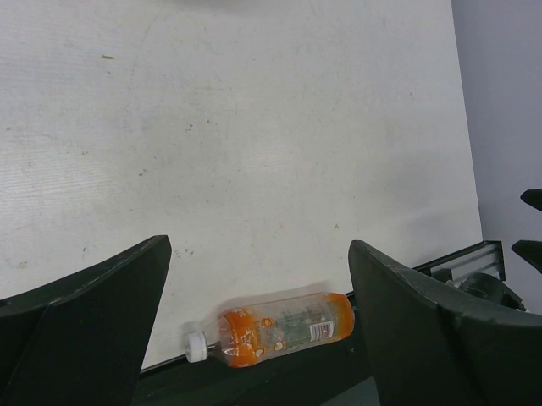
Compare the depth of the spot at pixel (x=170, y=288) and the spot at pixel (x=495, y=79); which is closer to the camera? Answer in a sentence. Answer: Checking the spot at pixel (x=170, y=288) against the spot at pixel (x=495, y=79), the one with less depth is the spot at pixel (x=170, y=288).
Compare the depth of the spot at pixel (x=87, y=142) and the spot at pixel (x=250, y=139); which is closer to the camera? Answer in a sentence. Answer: Checking the spot at pixel (x=87, y=142) against the spot at pixel (x=250, y=139), the one with less depth is the spot at pixel (x=87, y=142).
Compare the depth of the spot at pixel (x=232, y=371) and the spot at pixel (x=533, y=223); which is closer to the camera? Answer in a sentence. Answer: Checking the spot at pixel (x=232, y=371) against the spot at pixel (x=533, y=223), the one with less depth is the spot at pixel (x=232, y=371).
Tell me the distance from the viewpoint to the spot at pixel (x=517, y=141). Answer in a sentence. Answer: Looking through the camera, the spot at pixel (x=517, y=141) is about 27.5 inches away.
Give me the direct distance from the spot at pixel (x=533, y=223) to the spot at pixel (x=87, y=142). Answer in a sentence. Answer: The Euclidean distance from the spot at pixel (x=533, y=223) to the spot at pixel (x=87, y=142) measures 32.8 inches.
